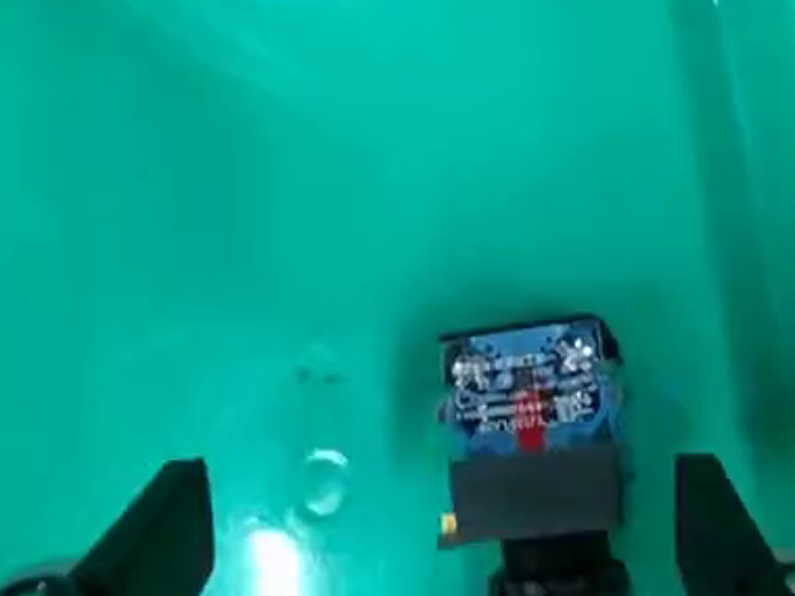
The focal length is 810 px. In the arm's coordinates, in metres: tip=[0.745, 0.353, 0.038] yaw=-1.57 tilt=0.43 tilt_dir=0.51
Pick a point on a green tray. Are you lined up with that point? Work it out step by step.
Green tray: at (312, 32)
Going straight down, the gripper lands at: (450, 465)
Offset right in the image ≈ -0.046 m
Offset up in the image ≈ 0.106 m
Image right, in the arm's axes = (cos(yaw), sin(yaw)) = (cos(-1.57), sin(-1.57)) = (0.001, -1.000)
Image up, in the arm's axes = (-sin(yaw), cos(yaw)) = (1.000, 0.001)
Move = offset right × image right + offset up × image up = -0.046 × (0.001, -1.000) + 0.106 × (1.000, 0.001) = (0.106, 0.046) m
Target = tip + move = (0.745, 0.353) + (0.106, 0.046) = (0.851, 0.399) m
Distance to move = √(0.106² + 0.046²) = 0.116 m
Lined up (within 0.02 m)? 0.116 ≥ 0.02, so no
